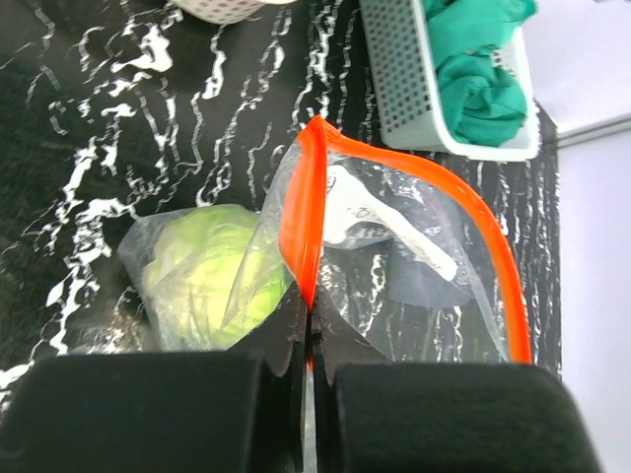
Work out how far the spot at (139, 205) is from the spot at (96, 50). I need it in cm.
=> 12.1 cm.
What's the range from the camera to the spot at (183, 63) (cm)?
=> 33.3 cm.
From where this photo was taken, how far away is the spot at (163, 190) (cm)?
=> 31.0 cm.
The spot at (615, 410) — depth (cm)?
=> 72.6 cm.
